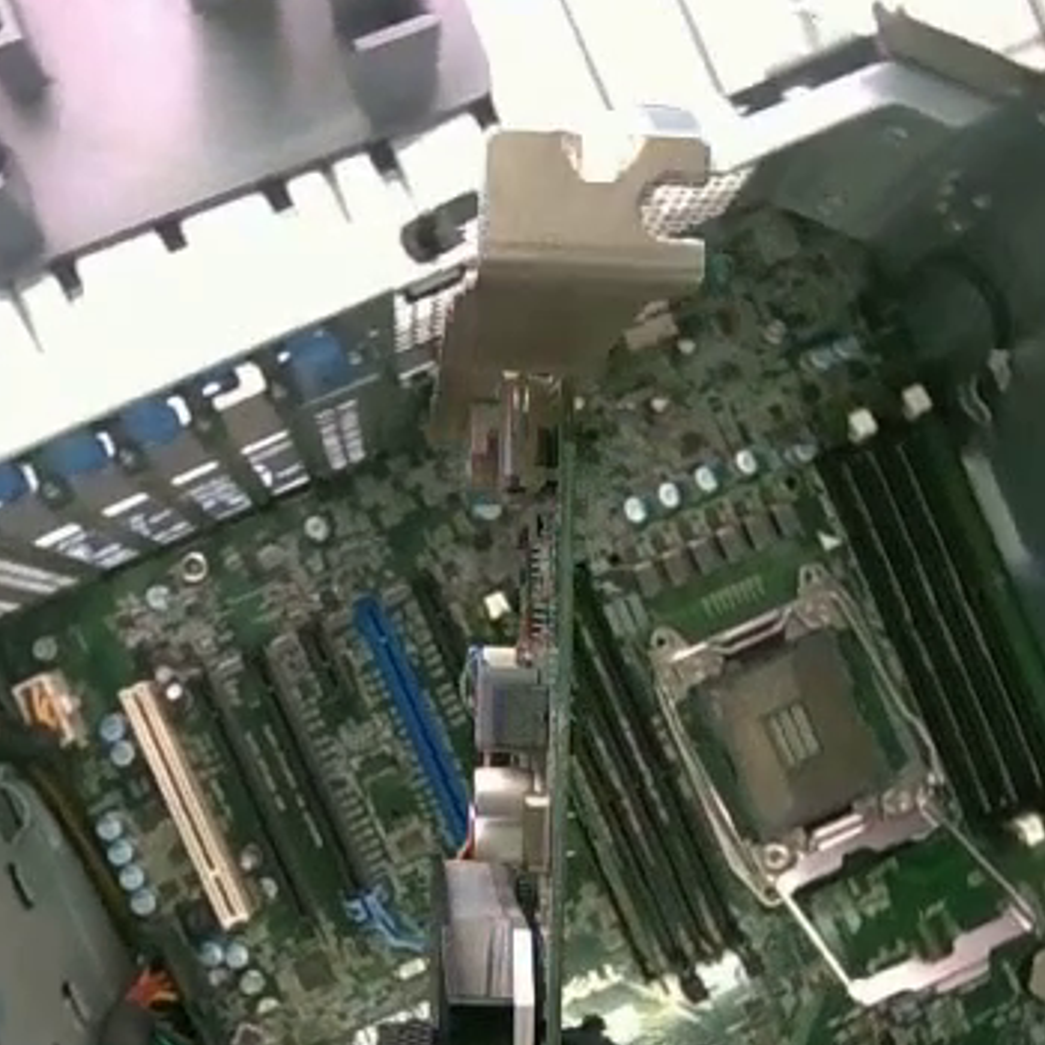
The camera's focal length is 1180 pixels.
Would turning the camera to the right make the square CPU socket drift toward the edge of the frame?
no
Suppose the square CPU socket and a cup placed at the exact middle of the image trade positions. Which way does the cup travel, right or left?
right
